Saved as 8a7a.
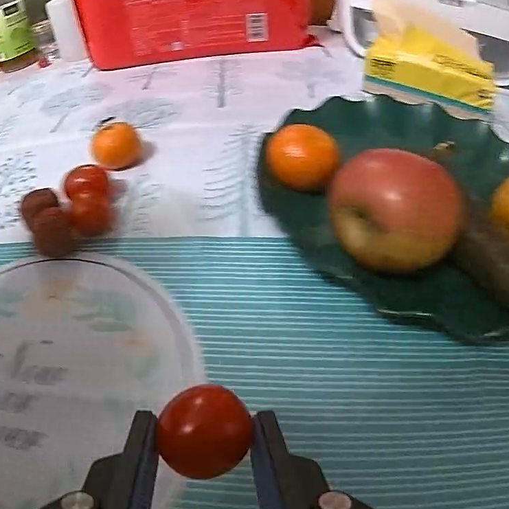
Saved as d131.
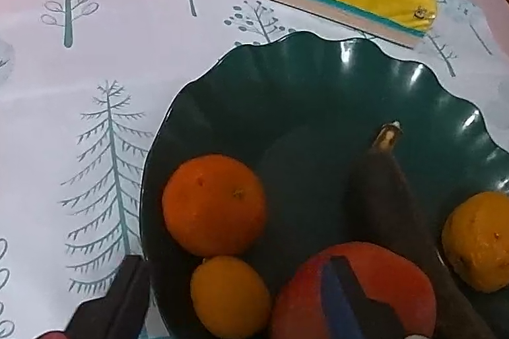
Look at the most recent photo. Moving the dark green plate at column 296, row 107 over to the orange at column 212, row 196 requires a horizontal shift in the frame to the left.
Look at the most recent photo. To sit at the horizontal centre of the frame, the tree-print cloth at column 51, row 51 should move right.
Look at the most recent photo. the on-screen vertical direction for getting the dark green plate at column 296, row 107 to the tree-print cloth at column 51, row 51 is up
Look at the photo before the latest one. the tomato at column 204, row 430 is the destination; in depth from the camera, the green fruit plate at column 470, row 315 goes closer
